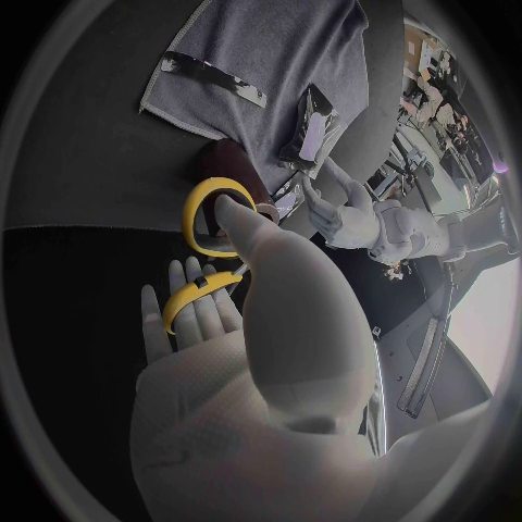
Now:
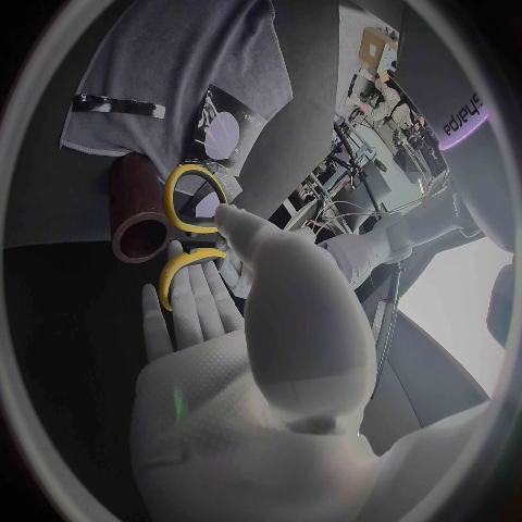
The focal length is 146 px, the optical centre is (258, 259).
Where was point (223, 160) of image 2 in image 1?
[310, 161]
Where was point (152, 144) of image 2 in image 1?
[248, 133]
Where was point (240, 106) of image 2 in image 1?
[330, 108]
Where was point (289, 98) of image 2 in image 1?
[366, 104]
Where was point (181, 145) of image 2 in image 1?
[274, 140]
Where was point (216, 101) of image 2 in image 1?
[314, 101]
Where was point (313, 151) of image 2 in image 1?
[375, 157]
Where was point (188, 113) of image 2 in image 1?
[286, 108]
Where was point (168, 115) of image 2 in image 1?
[268, 106]
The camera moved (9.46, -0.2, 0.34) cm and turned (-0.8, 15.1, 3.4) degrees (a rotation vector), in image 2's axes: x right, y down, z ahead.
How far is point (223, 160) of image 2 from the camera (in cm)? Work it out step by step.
Match in image 1: (310, 161)
Lens distortion: too large to triangulate
Depth ≈ 28.9 cm
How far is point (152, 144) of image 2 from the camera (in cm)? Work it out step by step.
Match in image 1: (248, 133)
Lens distortion: too large to triangulate
Depth ≈ 16.3 cm
